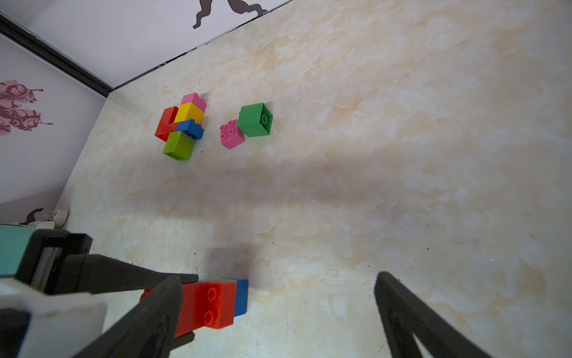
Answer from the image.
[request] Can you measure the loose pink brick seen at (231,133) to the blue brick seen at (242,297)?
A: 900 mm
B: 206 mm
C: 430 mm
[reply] B: 206 mm
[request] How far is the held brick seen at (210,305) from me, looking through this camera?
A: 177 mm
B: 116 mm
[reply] A: 177 mm
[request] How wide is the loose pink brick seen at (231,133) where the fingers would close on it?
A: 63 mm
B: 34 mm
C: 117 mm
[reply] B: 34 mm
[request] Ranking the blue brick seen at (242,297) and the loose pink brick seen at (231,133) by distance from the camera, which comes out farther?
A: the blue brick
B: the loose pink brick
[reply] B: the loose pink brick
